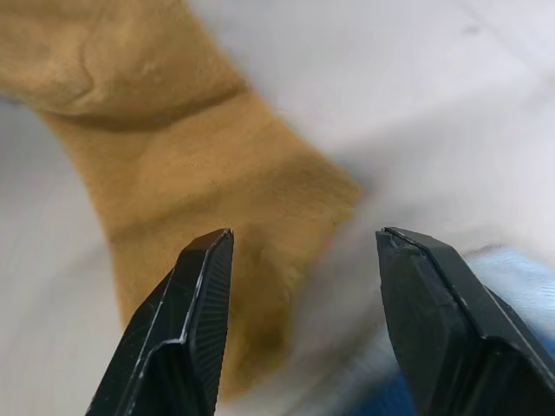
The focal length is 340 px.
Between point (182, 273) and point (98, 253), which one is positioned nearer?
point (182, 273)

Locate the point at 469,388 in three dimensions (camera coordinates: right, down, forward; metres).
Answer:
(0.035, 0.032, 0.061)

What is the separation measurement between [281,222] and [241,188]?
19 mm

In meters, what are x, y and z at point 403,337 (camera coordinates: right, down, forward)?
(0.030, 0.030, 0.078)

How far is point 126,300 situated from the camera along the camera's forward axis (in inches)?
4.70

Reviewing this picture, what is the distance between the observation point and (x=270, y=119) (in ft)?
0.480

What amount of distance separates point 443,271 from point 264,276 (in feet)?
0.195

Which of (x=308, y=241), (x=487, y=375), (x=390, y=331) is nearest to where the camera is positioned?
(x=487, y=375)

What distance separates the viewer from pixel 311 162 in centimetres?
13.7

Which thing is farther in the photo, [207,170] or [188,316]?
[207,170]

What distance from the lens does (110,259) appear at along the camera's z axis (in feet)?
0.410

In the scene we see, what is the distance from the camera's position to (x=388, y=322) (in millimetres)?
91

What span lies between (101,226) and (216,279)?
0.073m

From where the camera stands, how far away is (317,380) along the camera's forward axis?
4.35 inches

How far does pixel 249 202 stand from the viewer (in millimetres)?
126

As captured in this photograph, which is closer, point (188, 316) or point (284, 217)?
point (188, 316)

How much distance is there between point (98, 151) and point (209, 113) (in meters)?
0.047

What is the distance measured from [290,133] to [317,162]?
18mm

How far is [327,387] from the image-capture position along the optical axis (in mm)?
109

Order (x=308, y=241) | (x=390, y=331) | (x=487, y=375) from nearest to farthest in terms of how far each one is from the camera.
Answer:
1. (x=487, y=375)
2. (x=390, y=331)
3. (x=308, y=241)

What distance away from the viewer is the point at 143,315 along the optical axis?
0.065m

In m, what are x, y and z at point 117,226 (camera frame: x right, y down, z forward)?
(-0.057, 0.007, 0.124)
